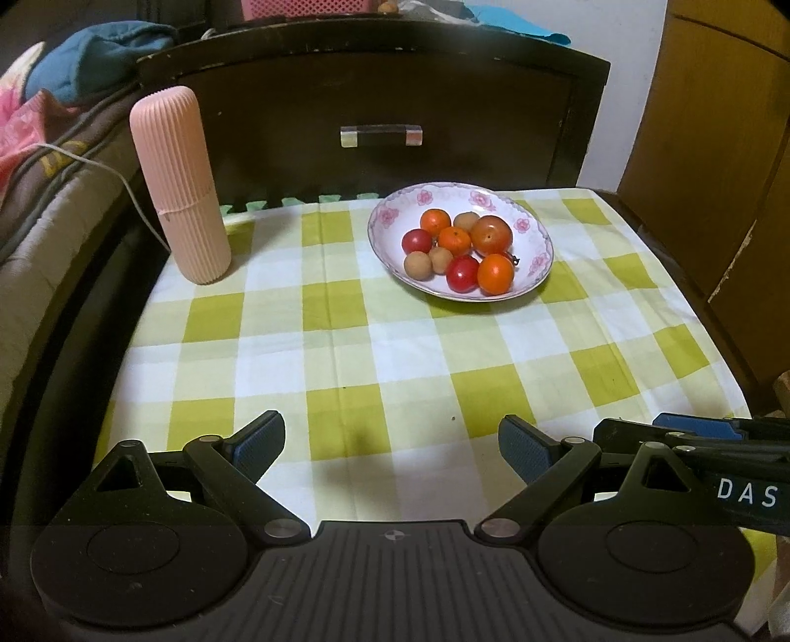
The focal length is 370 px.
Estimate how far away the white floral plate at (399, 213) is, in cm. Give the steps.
Real size ≈ 17.7 cm
Edge pixels: (369, 219), (551, 265)
Apparent size = √((551 - 369)² + (265 - 219)²) = 188 px
Depth = focal length · real size / apparent size = 370 · 17.7 / 188 = 34.8 cm
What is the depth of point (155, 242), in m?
0.343
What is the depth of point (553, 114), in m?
0.358
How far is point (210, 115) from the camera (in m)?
0.316
